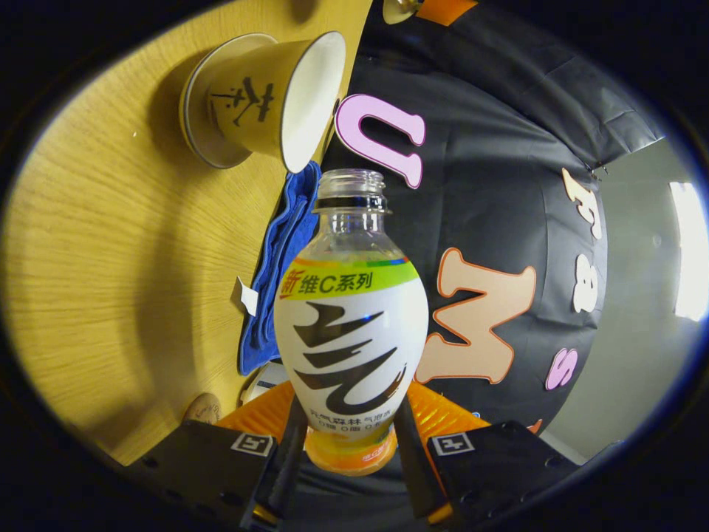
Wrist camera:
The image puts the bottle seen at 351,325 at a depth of 0.07 m.
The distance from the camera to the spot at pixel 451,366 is 0.65 m.
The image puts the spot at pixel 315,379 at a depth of 0.07 m.
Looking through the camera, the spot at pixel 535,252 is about 0.64 m away.
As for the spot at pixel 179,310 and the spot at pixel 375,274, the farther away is the spot at pixel 179,310.
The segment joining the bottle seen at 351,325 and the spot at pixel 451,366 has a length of 0.74 m.
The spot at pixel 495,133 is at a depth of 0.66 m.
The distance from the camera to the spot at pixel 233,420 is 0.07 m.
